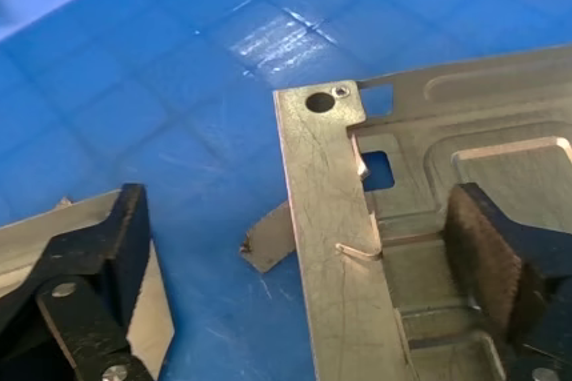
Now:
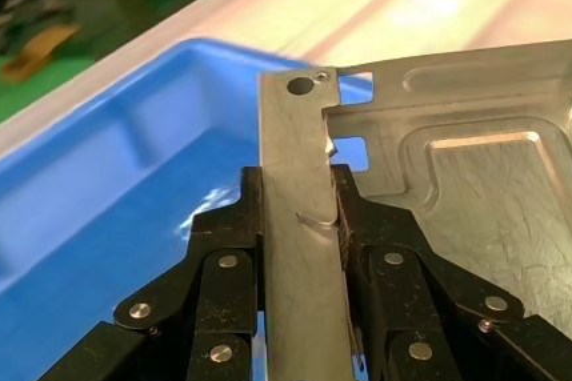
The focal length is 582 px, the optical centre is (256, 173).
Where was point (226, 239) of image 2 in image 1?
on the gripper
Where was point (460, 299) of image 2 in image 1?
on the gripper
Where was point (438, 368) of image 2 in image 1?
on the gripper
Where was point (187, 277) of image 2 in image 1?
on the gripper
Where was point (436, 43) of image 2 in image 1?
out of view
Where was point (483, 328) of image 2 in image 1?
on the gripper
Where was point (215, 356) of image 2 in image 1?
on the gripper
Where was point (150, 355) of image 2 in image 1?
on the gripper
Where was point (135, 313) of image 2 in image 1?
on the gripper
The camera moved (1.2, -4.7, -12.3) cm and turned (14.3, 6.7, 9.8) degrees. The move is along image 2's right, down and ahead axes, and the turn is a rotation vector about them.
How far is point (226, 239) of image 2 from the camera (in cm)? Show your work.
In image 1: it moves with the camera, so can't triangulate
Depth by eye ≈ 12.9 cm
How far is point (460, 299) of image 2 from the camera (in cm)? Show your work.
In image 1: it moves with the camera, so can't triangulate
Depth by eye ≈ 10.8 cm
